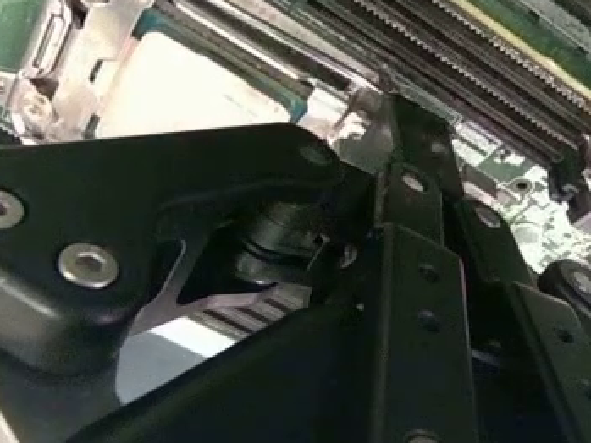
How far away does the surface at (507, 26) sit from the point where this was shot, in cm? 10.5 centimeters.
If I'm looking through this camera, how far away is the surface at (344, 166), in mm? 124 millimeters.
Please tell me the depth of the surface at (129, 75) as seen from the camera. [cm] 16.1 centimeters.
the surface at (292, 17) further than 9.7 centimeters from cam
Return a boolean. True
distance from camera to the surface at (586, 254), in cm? 18.2 centimeters.
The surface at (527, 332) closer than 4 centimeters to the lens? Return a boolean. False
